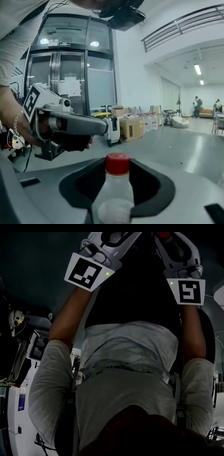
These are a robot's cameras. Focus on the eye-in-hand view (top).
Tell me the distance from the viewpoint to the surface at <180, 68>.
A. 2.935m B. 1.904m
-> A.
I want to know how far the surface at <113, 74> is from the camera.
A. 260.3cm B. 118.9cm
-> A.
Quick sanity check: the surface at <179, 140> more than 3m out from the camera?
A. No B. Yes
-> A.
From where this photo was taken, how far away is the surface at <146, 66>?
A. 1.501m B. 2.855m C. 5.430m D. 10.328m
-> B.
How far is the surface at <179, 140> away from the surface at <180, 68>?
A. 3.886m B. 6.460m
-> A.
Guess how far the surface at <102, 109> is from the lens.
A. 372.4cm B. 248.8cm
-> B.
